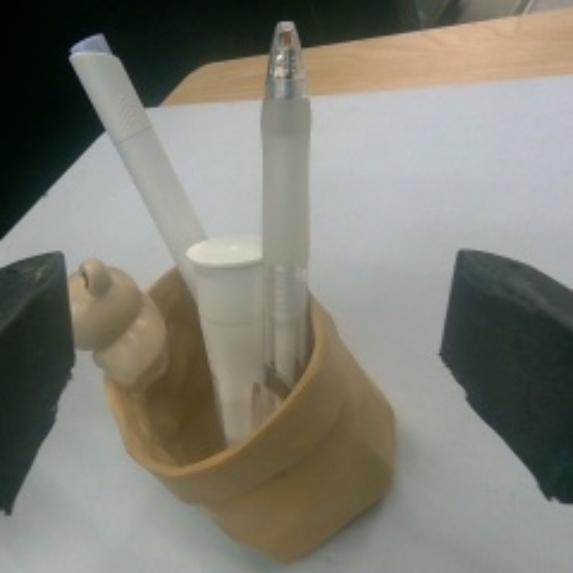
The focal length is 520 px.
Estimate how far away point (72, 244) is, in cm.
39.0
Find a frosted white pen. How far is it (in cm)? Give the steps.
Location: (101, 70)
Opposite edges: (130, 170), (167, 152)
Size in the image = √((167 - 130)² + (170 - 152)²) = 41 px
Physical size ≈ 1.2 cm
Distance = focal length · physical size / size in the image = 520 · 1.2 / 41 = 15.2 cm
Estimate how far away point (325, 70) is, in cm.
41.4
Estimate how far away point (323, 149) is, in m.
0.314
